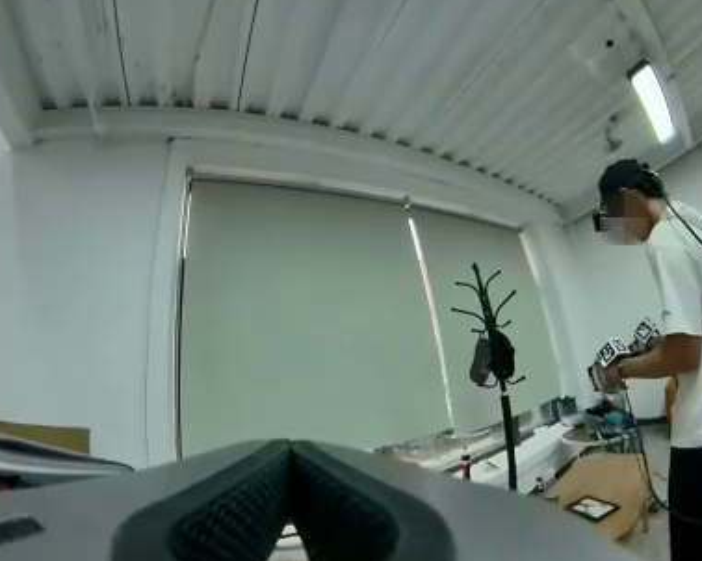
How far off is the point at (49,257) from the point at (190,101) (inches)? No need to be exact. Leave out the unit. 51
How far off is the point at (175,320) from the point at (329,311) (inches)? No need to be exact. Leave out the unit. 35
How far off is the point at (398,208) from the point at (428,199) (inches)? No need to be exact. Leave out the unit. 11
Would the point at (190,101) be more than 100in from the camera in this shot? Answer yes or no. no
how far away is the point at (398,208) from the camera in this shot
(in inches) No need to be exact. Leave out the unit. 93
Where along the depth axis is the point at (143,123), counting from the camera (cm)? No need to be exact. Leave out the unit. 134
